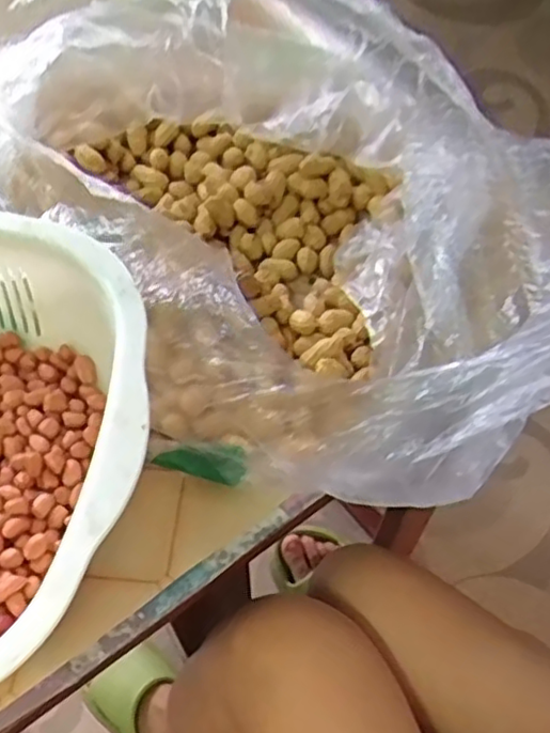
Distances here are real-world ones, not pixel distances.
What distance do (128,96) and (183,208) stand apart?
90 millimetres

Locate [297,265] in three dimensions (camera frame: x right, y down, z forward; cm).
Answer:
(1.3, -6.0, 49.6)

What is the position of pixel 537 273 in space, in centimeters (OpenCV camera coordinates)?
(12.8, -3.9, 36.6)

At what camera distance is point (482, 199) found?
0.430 metres

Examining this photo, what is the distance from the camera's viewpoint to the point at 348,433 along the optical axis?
0.333 meters

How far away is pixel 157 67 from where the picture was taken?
1.668ft

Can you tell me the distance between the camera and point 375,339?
421mm

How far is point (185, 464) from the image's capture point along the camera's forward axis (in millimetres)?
392

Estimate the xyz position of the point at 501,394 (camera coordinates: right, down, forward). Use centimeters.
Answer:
(9.7, 1.6, 31.0)

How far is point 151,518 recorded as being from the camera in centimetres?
38.3

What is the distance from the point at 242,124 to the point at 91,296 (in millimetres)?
217

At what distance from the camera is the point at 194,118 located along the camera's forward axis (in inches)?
21.31

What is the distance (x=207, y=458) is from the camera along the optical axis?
38.5cm

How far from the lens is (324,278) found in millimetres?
484

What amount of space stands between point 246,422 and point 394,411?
77 millimetres

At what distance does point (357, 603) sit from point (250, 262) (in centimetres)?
24.0

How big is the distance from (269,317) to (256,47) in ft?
0.683

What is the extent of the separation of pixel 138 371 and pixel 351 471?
11.4 cm
